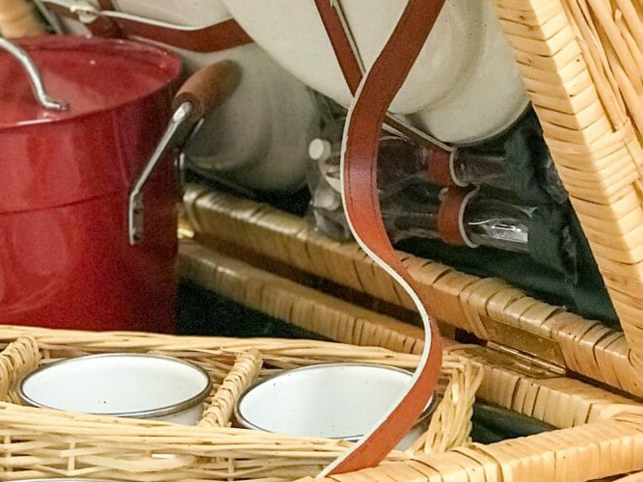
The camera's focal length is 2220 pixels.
**Question:** Guess the length of the white enamel cup near (329, 403). Give it in inches. Return JSON.
**Answer:** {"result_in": 3.4}

**Question:** Guess how far the red enamel pot near (14, 176) is from the lens. Give it in inches. Return JSON.
**Answer:** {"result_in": 41.5}

**Question:** I'd like the distance from the camera to the red pot lid near (0, 85). Give it in inches. Return JSON.
**Answer:** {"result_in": 45.0}

